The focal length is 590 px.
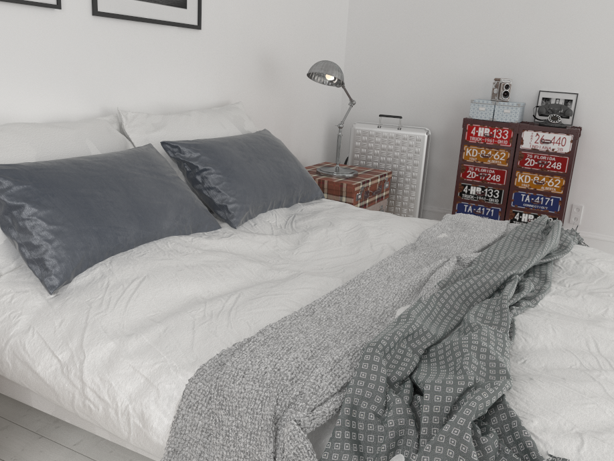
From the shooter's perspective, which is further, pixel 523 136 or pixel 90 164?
pixel 523 136

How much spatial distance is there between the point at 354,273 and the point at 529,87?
2722mm

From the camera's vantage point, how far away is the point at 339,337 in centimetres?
148

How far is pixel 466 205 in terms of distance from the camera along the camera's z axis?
4.25 meters

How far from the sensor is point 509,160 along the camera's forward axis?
13.3 feet

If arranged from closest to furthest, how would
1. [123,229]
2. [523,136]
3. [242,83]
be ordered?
1. [123,229]
2. [242,83]
3. [523,136]

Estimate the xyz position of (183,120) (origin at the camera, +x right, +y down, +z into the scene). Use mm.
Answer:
(-566, -506, 2741)

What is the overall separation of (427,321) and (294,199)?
142 cm

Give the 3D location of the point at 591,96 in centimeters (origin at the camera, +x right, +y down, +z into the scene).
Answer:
(193, -90, 399)

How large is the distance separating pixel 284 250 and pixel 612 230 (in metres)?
2.85

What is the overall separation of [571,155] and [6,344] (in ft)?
11.4

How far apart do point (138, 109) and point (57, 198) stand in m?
1.13

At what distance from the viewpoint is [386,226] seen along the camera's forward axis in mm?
2557

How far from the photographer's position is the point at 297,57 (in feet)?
13.4

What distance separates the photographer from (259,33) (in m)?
3.61

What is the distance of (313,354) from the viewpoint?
1388 mm

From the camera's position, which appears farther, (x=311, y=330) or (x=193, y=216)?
(x=193, y=216)

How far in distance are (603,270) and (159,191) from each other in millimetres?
1711

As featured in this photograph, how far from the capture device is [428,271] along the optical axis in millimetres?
1985

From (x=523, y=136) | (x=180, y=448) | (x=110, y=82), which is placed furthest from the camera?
(x=523, y=136)

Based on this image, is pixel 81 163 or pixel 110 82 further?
pixel 110 82

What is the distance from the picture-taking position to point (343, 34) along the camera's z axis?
465 cm

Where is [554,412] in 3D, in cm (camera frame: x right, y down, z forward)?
(54, 40, 129)
